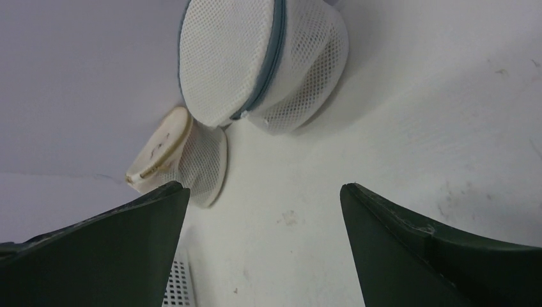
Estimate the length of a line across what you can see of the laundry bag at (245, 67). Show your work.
Physical size: about 17.4 cm
Edges: (179, 67), (344, 67)
Size in the image = 344 - 179 = 165 px
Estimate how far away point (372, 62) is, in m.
0.264
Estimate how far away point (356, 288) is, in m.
0.234
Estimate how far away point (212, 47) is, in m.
0.269
